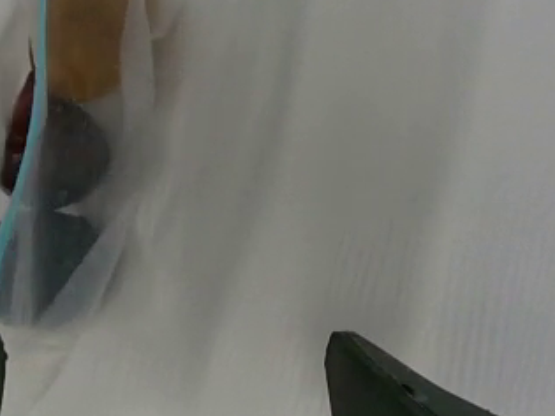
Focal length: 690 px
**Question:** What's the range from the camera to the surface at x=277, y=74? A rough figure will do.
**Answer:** about 12 in

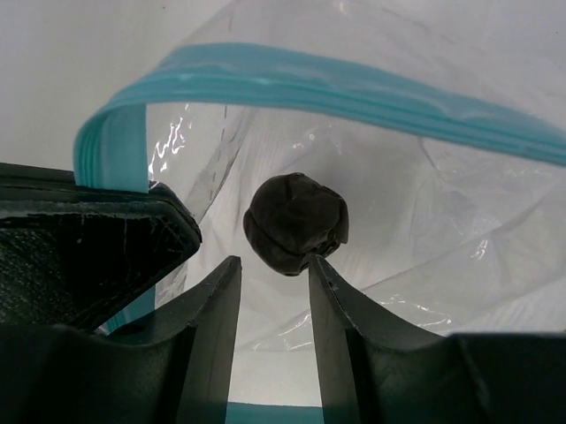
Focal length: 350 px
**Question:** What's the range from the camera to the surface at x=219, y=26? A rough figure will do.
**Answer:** about 10 in

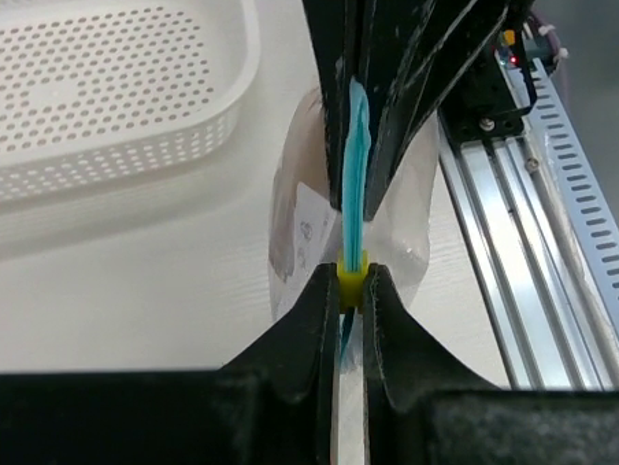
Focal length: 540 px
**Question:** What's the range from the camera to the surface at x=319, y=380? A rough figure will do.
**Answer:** about 3 in

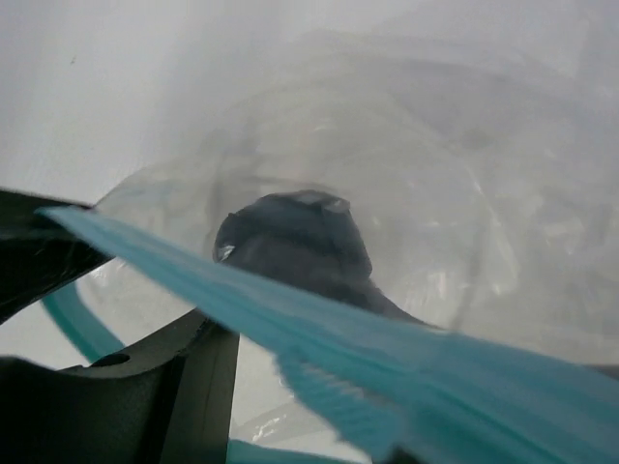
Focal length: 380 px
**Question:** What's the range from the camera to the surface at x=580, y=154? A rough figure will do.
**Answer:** about 10 in

